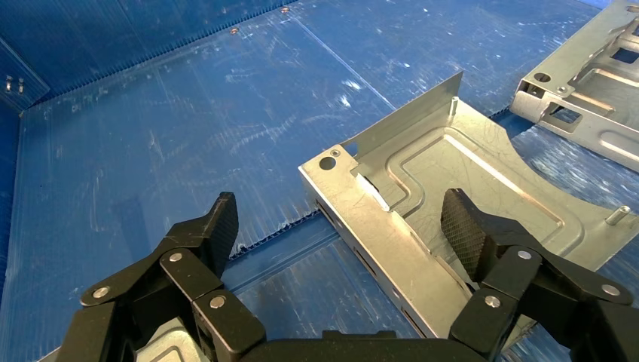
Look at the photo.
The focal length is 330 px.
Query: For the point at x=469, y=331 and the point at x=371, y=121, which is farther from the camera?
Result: It's the point at x=371, y=121.
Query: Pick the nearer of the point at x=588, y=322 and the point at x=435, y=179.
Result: the point at x=588, y=322
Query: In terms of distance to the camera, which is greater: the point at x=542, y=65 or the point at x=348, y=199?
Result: The point at x=542, y=65.
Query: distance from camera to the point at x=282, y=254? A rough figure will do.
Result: Looks like 6 inches.
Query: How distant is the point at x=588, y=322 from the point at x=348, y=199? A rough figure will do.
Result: They're about 3 inches apart.
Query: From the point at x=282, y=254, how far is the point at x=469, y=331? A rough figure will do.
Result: ~4 inches
